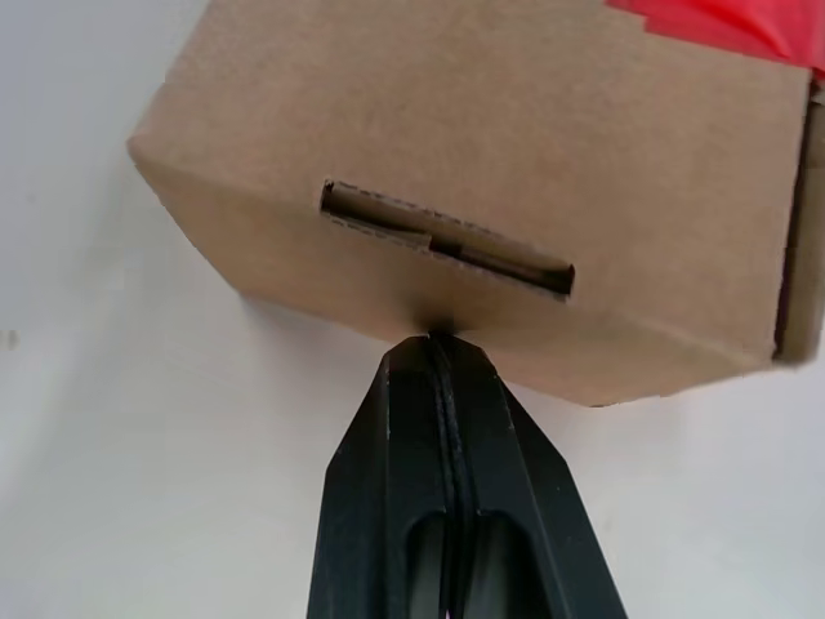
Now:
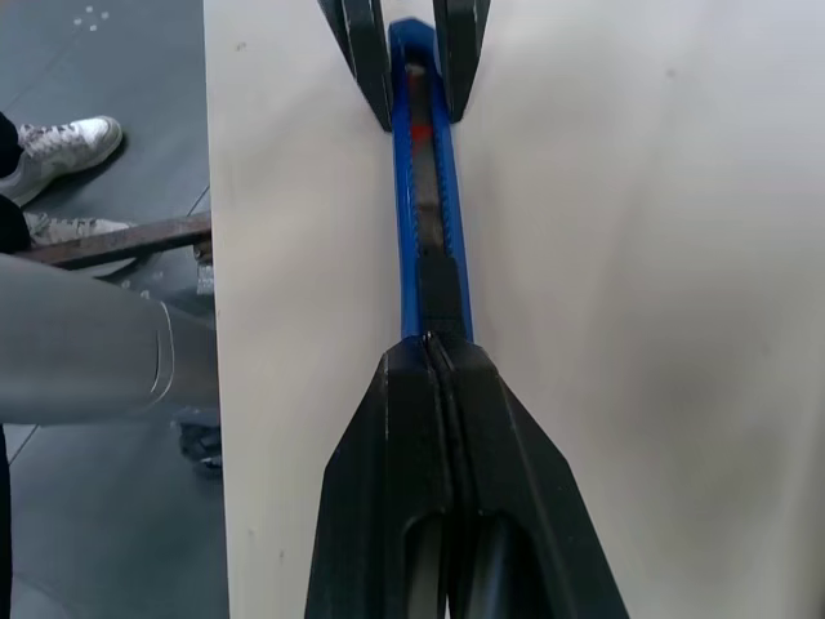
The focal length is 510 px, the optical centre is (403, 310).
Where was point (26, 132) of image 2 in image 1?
out of view
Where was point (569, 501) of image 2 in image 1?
on the gripper
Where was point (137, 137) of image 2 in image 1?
out of view
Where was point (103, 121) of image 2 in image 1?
out of view
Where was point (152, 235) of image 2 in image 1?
out of view
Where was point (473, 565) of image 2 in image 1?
on the gripper
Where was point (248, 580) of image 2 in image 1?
out of view
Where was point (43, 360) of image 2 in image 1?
out of view
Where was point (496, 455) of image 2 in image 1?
on the gripper
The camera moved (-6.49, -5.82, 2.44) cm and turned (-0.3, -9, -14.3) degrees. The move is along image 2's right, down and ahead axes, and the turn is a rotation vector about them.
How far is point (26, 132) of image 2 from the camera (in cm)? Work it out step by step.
Same point in image 1: out of view, so can't triangulate
Depth by eye ≈ 87.0 cm
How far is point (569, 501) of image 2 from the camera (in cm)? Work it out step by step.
Same point in image 1: it moves with the camera, so can't triangulate
Depth by eye ≈ 6.0 cm
